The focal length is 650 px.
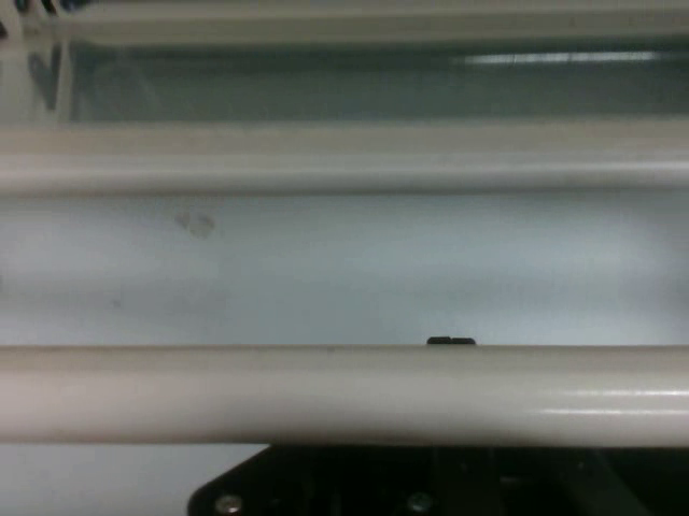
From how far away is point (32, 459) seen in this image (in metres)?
0.279

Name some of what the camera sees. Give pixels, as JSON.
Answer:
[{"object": "handle", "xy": [345, 392]}]
